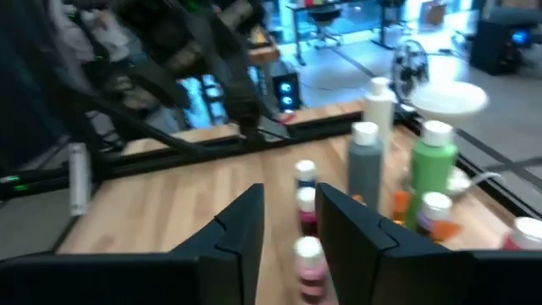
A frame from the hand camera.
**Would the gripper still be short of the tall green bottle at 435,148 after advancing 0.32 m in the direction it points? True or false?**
False

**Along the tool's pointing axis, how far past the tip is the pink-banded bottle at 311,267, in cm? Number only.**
12.9

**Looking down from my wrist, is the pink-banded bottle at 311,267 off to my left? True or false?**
False

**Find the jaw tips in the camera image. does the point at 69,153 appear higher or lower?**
Higher

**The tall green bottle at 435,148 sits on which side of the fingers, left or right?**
right

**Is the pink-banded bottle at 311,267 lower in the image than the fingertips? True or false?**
True

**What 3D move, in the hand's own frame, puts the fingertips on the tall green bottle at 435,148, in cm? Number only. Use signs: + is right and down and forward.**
[19.1, 6.0, 21.7]

